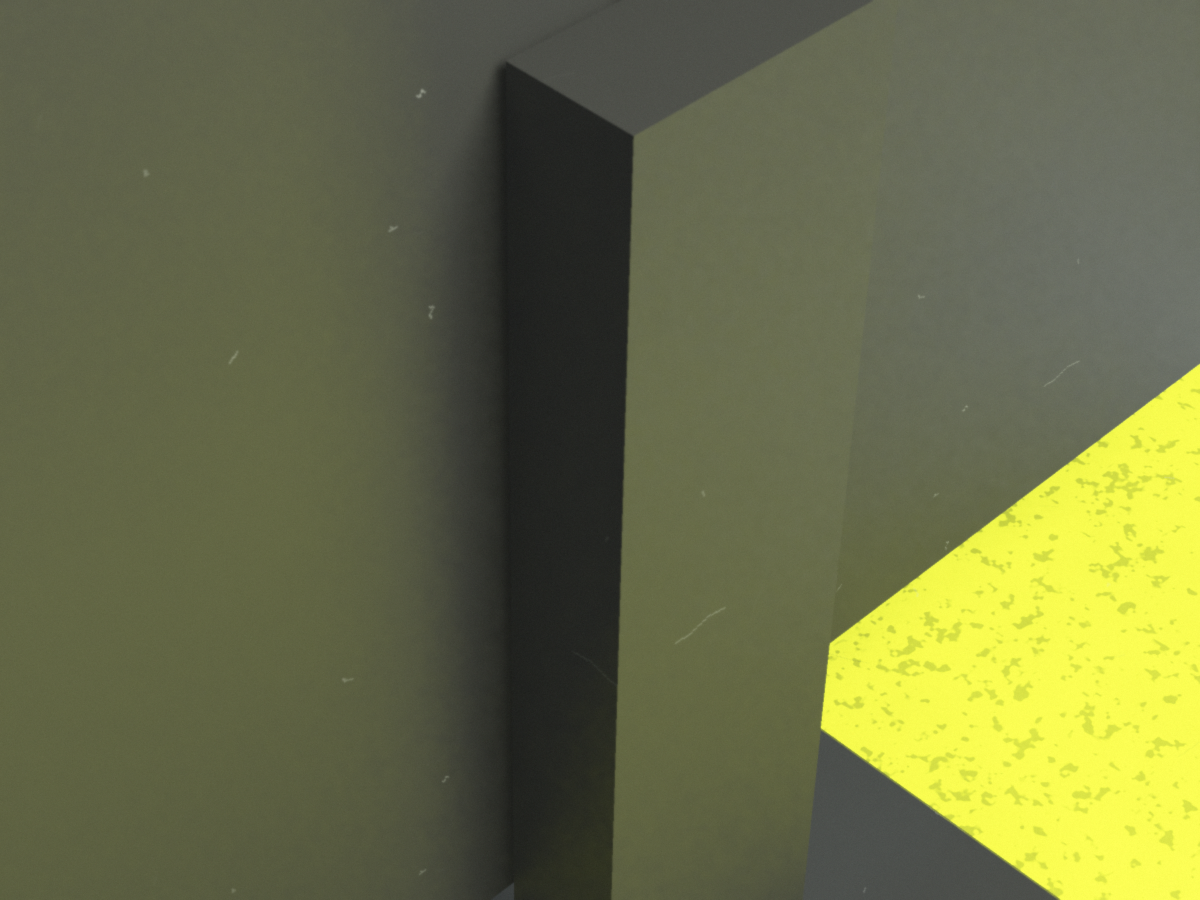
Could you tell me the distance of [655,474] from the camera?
0.399 metres

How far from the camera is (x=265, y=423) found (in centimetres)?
36.8

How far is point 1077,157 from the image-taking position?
1.665 feet

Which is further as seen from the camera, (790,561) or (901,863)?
(901,863)

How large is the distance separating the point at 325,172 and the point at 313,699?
0.097 m

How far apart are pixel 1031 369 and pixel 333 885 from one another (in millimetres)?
188

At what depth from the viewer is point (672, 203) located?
0.366 m

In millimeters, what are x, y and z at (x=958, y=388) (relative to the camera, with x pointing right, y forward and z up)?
(71, 519, 12)

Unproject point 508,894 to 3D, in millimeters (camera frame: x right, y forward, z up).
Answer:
(-21, 596, -101)

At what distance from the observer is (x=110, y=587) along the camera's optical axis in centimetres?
36.1

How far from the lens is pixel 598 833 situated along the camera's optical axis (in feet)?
1.480

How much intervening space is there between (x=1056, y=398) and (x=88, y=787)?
0.252 metres

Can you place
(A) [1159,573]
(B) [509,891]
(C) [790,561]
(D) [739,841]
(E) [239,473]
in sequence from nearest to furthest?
(E) [239,473] → (C) [790,561] → (D) [739,841] → (B) [509,891] → (A) [1159,573]

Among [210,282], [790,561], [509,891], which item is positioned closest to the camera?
[210,282]

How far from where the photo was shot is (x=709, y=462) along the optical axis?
0.409 metres

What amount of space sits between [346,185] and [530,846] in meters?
0.160

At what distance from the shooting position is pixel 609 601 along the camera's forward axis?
0.412 meters

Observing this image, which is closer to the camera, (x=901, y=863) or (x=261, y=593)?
(x=261, y=593)

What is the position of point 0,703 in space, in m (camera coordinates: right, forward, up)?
(-0.081, 0.356, -0.034)

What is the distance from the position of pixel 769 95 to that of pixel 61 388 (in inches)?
4.25

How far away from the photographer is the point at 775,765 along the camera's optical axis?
481 millimetres
